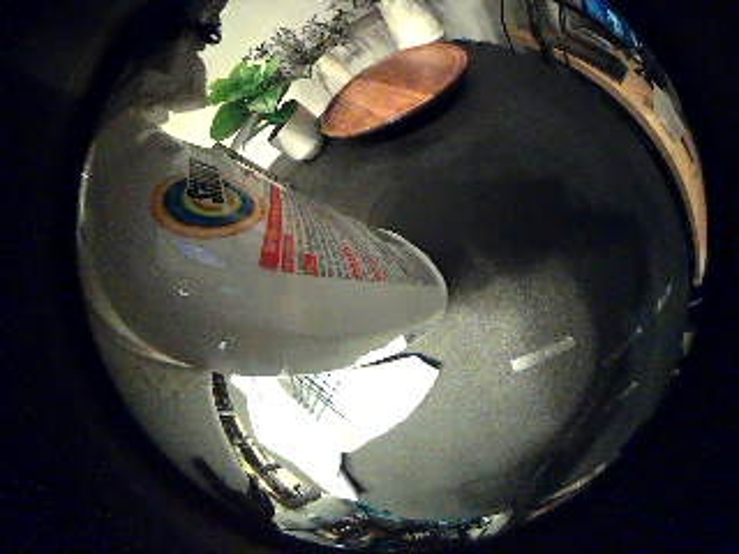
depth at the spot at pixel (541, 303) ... 9.5 cm.
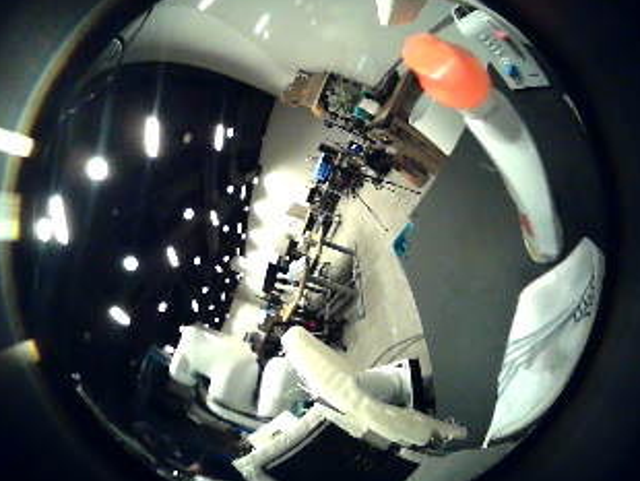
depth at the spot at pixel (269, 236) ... 679.0 cm.
